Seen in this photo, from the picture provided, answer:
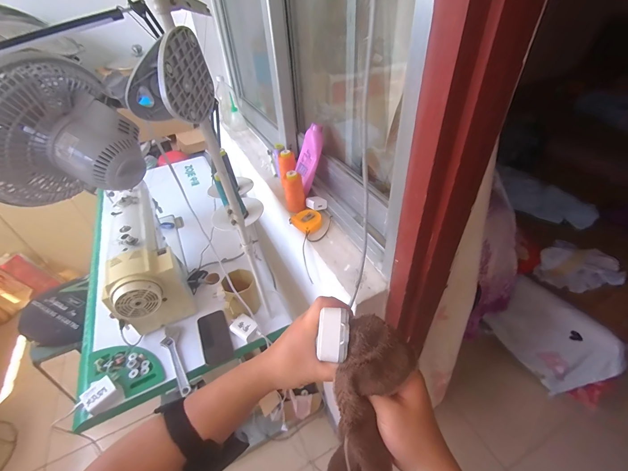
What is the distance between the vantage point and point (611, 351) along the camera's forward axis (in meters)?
1.05

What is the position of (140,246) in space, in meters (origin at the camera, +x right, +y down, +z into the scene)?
(-0.434, 0.026, 0.742)

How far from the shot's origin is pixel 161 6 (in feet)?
1.21

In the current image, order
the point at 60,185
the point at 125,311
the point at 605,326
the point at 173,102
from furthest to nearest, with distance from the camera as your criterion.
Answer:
the point at 605,326, the point at 125,311, the point at 60,185, the point at 173,102

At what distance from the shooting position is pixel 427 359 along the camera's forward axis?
0.99 metres

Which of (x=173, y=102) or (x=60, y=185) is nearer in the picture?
(x=173, y=102)

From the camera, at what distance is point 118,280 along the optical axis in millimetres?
656

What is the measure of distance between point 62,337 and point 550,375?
1.94 metres

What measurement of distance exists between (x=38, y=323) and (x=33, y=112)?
1119 millimetres

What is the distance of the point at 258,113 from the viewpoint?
111.3 cm

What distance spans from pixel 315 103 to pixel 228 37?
1.797ft

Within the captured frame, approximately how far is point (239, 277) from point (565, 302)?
49.45 inches

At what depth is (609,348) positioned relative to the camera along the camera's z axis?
1.06 meters

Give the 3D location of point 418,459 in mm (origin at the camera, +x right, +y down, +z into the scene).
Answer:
(92, 198, 262)

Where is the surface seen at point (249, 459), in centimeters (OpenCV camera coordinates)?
(-26.1, 90.4, 120.1)

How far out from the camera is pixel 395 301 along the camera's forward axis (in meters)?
0.59

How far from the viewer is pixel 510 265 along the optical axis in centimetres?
112.0

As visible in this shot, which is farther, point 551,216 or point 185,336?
point 551,216

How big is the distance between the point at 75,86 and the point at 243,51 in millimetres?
950

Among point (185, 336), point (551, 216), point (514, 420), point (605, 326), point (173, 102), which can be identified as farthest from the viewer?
point (551, 216)

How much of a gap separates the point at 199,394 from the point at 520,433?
1.42m

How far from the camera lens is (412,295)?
558 mm

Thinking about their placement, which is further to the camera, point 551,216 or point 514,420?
point 551,216
